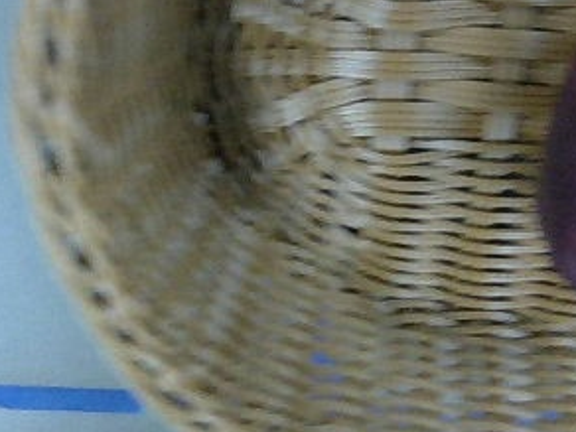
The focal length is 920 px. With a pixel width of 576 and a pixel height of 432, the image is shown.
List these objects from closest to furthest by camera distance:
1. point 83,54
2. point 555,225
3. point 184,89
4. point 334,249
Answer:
1. point 83,54
2. point 555,225
3. point 184,89
4. point 334,249

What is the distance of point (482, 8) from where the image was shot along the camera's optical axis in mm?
267

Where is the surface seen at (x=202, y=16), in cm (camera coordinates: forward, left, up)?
(26.7, 2.5, 5.9)

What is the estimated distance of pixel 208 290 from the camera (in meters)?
0.26

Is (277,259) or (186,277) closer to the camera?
(186,277)

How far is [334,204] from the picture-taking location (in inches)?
11.40

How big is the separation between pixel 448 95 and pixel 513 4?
3.2 centimetres

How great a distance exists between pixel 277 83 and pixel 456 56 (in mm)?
54

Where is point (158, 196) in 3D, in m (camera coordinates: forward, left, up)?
(0.257, 0.036, 0.006)

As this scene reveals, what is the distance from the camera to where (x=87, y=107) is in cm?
22.1

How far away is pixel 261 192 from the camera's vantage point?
0.29 metres

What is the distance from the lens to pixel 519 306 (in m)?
0.30

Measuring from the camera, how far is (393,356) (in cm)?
28.4

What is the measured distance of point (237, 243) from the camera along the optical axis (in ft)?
0.92

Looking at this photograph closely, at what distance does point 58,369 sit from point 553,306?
168 millimetres

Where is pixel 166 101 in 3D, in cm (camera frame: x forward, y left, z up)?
(26.2, 3.5, 3.3)

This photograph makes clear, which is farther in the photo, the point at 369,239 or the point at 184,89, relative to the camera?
the point at 369,239

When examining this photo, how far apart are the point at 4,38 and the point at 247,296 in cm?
10.6

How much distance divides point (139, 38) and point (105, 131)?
29 millimetres

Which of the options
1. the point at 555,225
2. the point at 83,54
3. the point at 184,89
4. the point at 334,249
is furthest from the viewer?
the point at 334,249

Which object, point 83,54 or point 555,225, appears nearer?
point 83,54

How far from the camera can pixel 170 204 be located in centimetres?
26.2

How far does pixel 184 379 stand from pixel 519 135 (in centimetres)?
12.7
